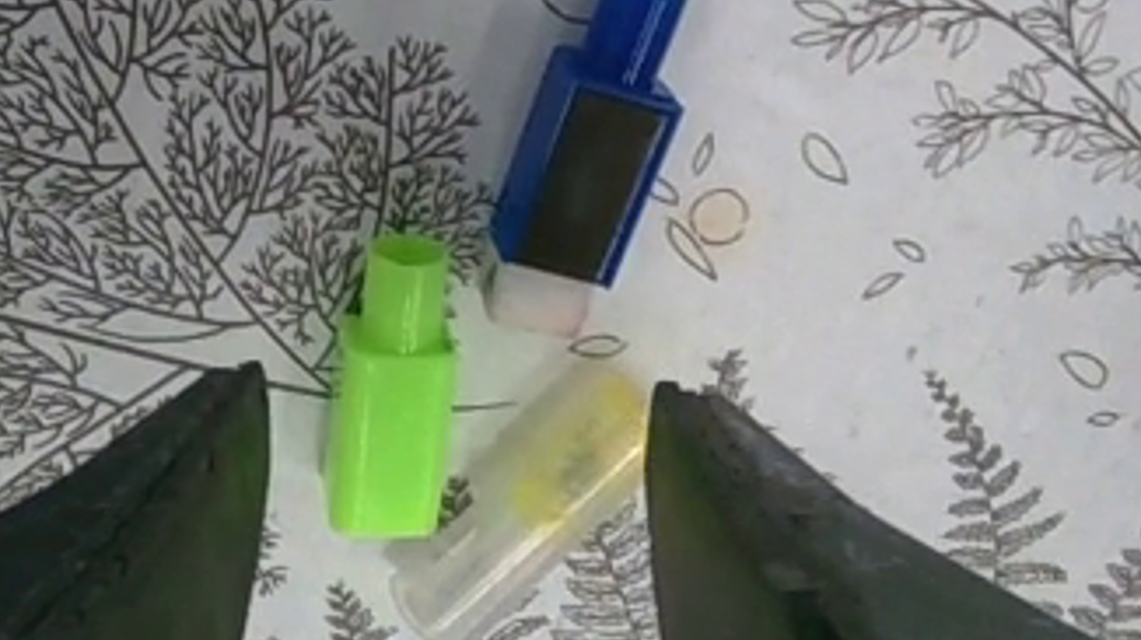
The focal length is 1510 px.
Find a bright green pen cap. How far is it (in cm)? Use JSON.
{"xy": [393, 400], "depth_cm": 16.9}
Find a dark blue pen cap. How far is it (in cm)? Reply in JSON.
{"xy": [586, 152], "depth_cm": 15.9}
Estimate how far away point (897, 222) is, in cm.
18.4
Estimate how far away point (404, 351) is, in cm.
16.7
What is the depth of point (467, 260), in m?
0.176
